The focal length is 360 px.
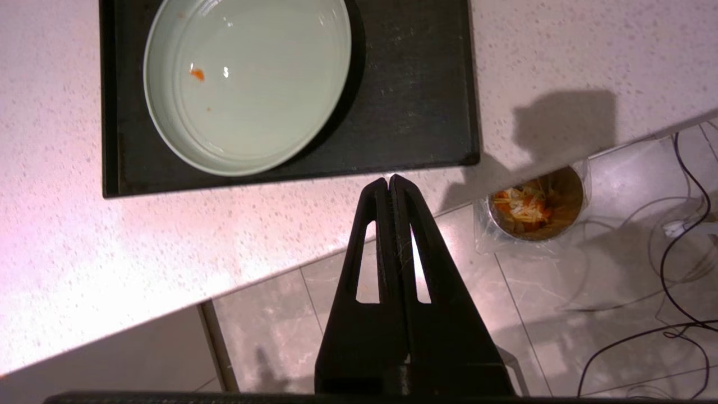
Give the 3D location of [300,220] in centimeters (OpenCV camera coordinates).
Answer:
(-5.3, 1.5, 31.9)

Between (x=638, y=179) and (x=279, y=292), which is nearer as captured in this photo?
(x=638, y=179)

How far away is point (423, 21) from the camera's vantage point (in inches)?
11.82

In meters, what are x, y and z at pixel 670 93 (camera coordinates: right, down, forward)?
(0.221, -0.078, 0.255)

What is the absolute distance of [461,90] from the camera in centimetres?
28.5

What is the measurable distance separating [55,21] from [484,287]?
1.10m

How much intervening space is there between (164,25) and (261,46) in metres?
0.09

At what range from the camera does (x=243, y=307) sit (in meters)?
1.31

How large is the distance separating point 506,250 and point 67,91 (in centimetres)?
106.1

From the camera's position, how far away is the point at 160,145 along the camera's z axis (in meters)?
0.36

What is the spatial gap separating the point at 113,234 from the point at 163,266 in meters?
0.07

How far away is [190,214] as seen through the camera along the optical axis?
34.4 cm

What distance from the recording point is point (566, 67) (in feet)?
0.90

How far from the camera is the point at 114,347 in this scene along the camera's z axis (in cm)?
92.0

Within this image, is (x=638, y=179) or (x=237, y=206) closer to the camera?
(x=237, y=206)

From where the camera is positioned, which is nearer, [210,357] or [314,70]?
[314,70]

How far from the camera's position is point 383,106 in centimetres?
30.4
